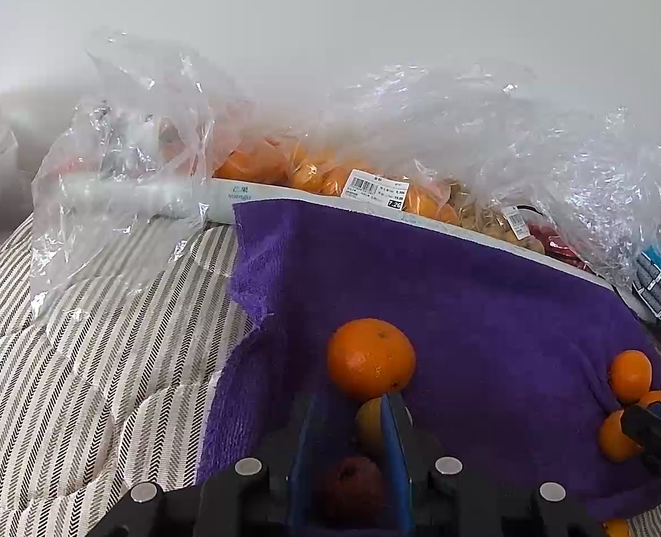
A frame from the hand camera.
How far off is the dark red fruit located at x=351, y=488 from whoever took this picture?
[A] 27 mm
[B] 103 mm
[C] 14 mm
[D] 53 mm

B

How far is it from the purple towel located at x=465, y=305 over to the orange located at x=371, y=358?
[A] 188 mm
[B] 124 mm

B

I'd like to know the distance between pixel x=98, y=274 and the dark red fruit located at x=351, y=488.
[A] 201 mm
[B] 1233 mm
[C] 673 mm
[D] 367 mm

A

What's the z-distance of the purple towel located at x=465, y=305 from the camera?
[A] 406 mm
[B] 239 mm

B

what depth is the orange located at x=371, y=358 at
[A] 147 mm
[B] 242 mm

A

